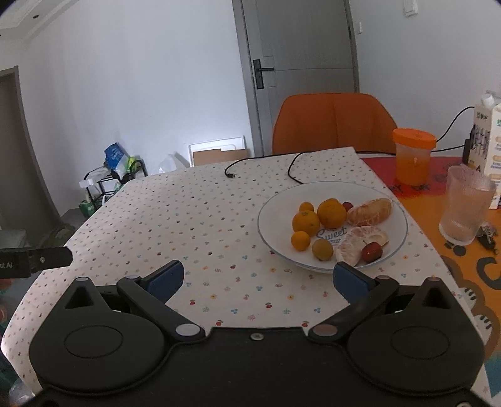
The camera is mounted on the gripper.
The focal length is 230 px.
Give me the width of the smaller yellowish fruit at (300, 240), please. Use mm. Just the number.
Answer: 25
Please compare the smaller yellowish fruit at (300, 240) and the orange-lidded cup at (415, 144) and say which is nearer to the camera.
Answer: smaller yellowish fruit
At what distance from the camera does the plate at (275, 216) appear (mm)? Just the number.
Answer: 341
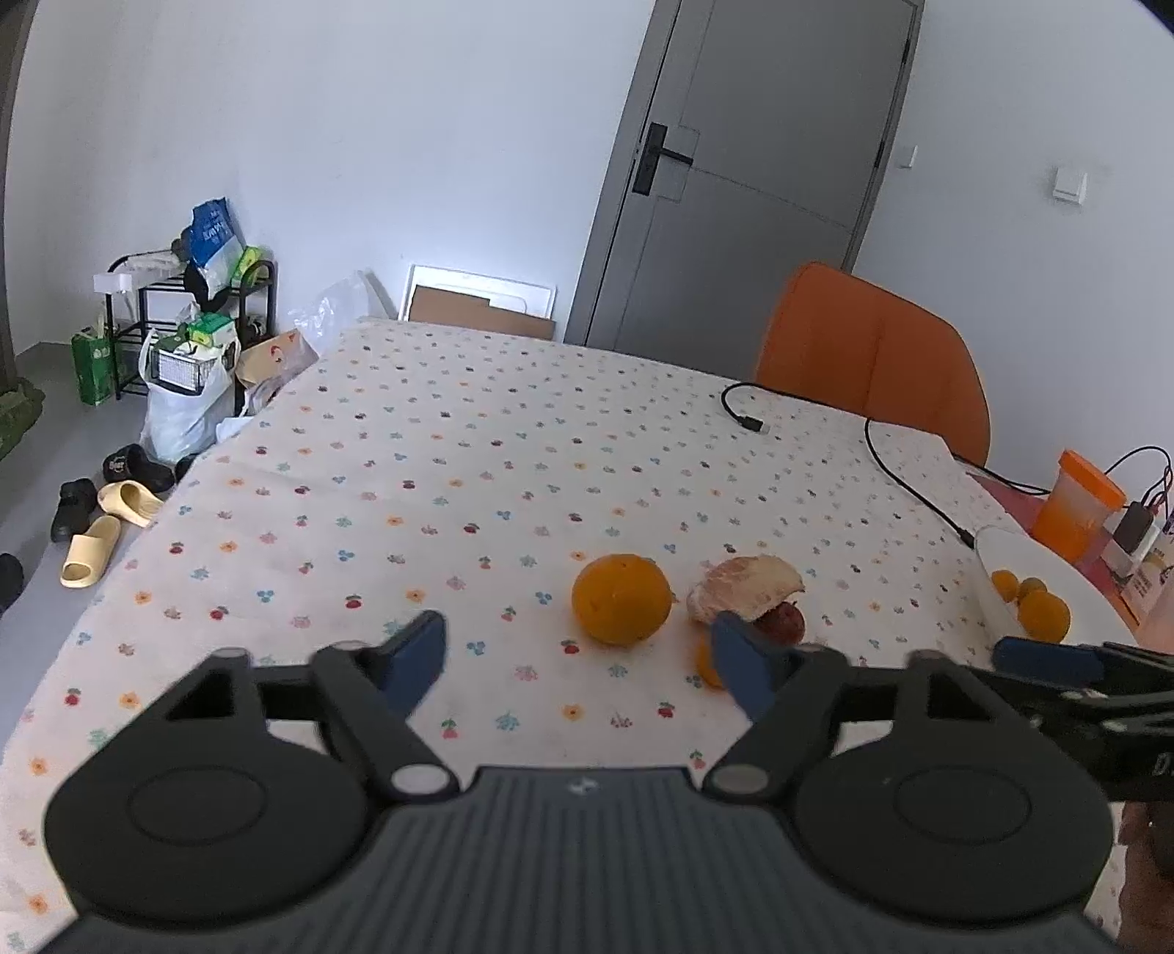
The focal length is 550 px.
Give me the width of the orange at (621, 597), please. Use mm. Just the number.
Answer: 38
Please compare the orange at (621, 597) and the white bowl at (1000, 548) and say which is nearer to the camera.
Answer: orange
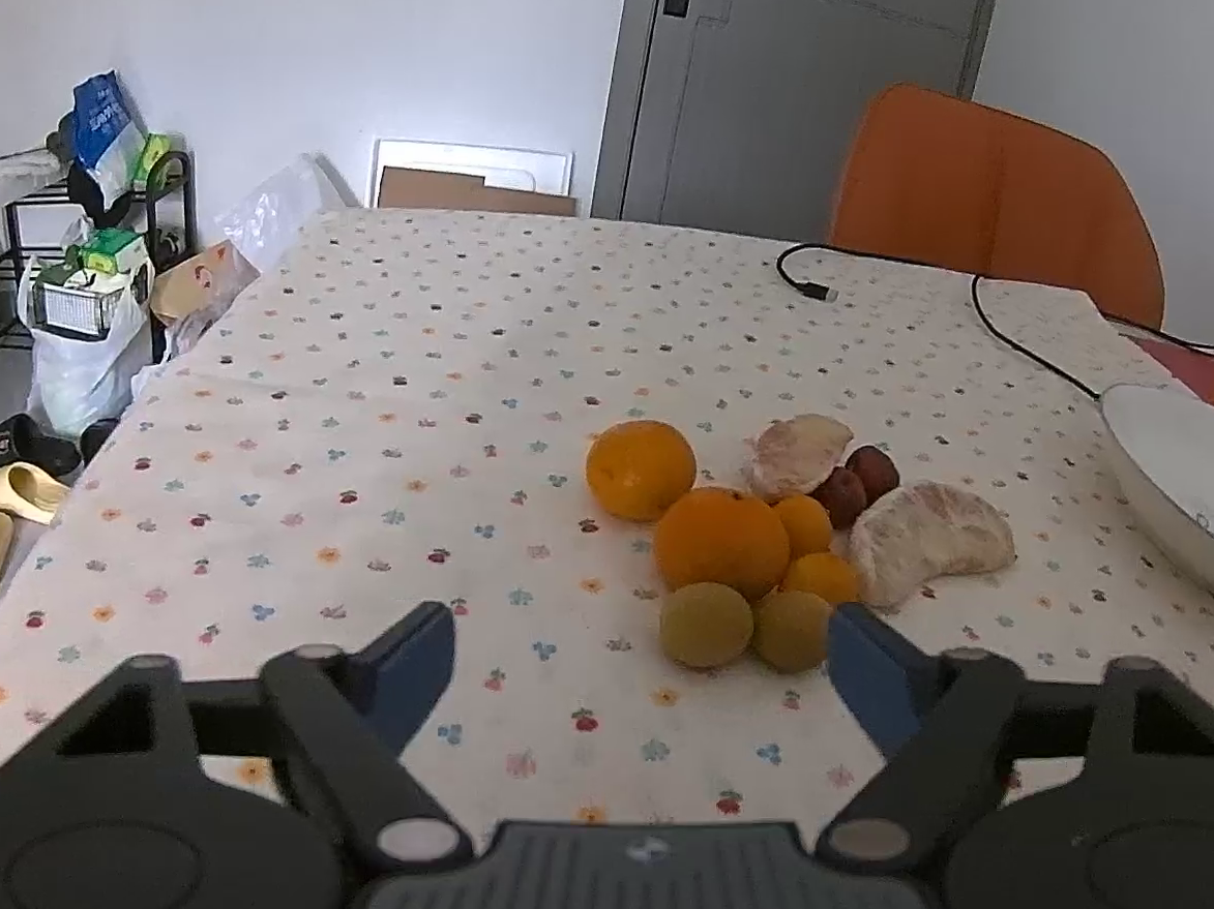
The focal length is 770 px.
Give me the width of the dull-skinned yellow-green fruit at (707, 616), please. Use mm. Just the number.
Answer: 28
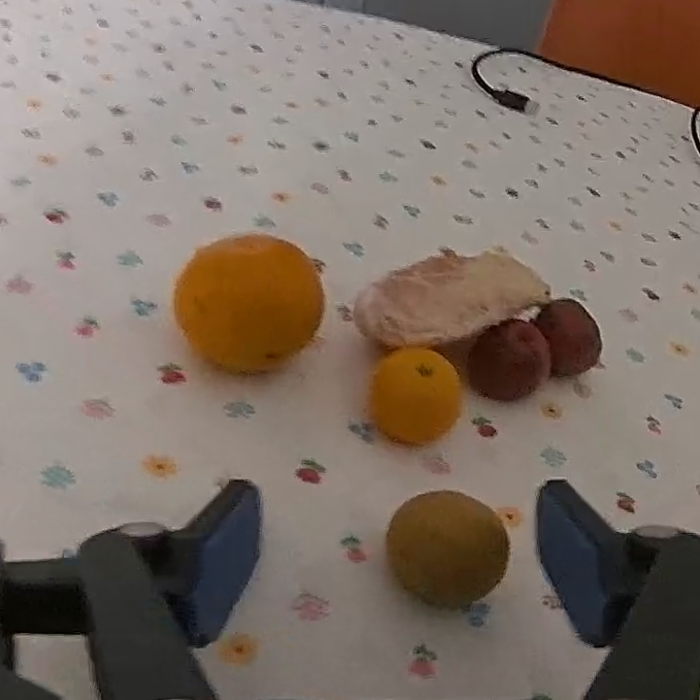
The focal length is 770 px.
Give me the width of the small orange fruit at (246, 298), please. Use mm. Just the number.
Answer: 39
